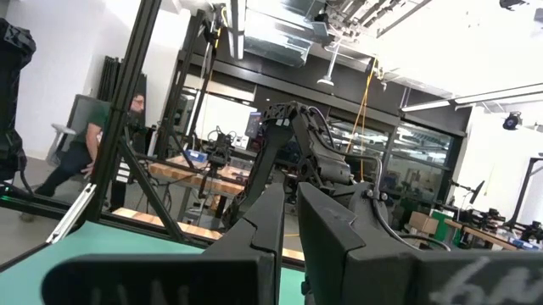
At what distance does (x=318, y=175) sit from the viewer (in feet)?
1.300

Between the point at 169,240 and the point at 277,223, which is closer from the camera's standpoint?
the point at 277,223

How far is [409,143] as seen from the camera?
18.201 feet

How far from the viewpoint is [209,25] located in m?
4.534

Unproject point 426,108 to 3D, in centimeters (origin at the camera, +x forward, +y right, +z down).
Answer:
(548.1, 304.8, -88.0)

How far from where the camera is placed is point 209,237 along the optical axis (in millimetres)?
905

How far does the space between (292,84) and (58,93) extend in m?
3.901

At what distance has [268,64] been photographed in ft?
18.240

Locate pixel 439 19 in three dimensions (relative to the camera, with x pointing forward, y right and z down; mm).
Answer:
(3683, 2226, -1783)

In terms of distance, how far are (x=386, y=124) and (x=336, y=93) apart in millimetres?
1183

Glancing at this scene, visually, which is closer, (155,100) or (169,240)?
(169,240)

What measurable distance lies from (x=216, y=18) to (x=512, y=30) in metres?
4.130

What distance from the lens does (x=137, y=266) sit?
3.5cm

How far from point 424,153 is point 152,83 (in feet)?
17.198

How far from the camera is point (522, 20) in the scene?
3297mm

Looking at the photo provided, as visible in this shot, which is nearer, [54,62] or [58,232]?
[58,232]

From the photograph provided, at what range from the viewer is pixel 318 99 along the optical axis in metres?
5.575
